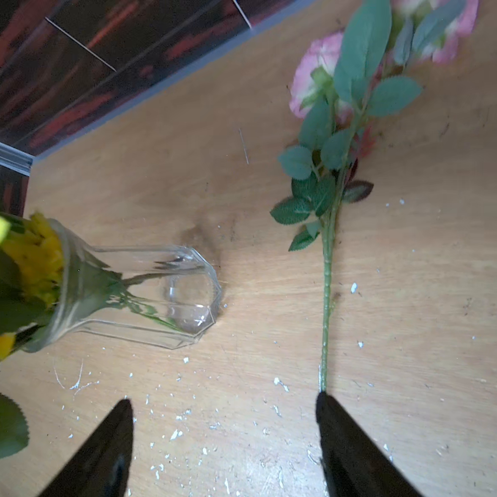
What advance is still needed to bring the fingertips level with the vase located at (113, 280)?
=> roughly 13.8 cm
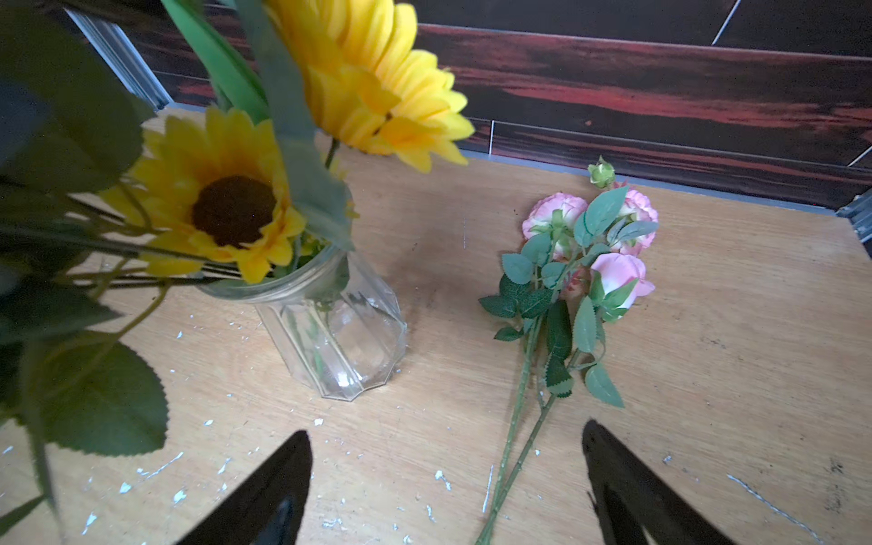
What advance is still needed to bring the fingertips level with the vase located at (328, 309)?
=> roughly 11.9 cm
